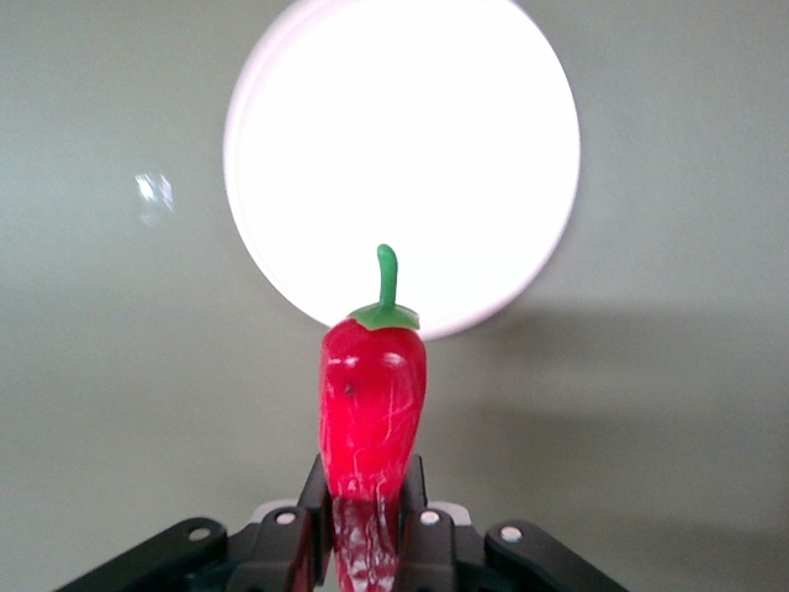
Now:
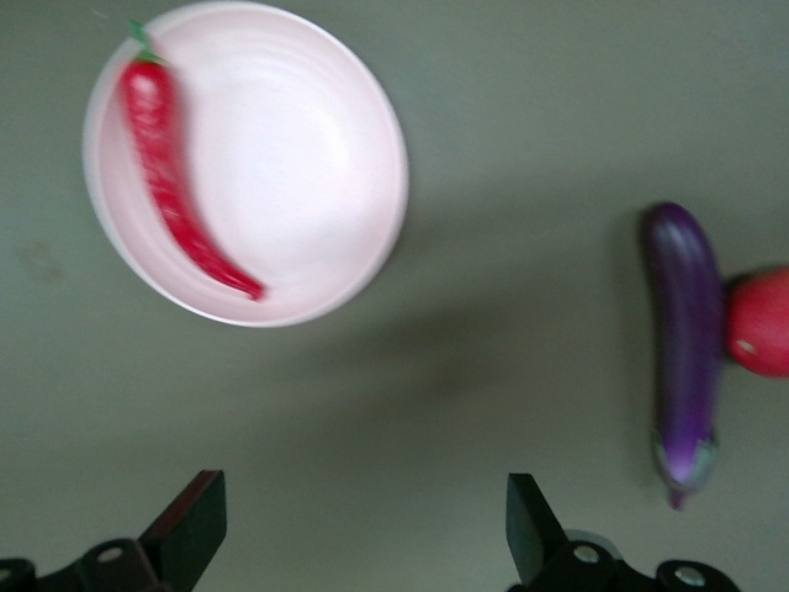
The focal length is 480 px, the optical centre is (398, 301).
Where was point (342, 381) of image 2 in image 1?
hidden
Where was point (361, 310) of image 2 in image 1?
[454, 351]
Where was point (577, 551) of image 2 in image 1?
on the gripper
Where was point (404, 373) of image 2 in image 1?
[479, 445]
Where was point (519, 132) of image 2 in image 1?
[728, 199]
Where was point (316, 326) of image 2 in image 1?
hidden
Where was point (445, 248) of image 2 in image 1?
[582, 312]
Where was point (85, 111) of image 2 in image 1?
[246, 50]
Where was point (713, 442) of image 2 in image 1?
out of view
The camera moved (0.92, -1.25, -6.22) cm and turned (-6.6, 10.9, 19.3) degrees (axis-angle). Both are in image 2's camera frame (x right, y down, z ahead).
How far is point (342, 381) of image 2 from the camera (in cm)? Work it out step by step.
Same point in image 1: hidden, so can't triangulate
Depth ≈ 36.4 cm
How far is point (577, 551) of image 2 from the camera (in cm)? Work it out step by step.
Same point in image 1: it moves with the camera, so can't triangulate
Depth ≈ 10.4 cm
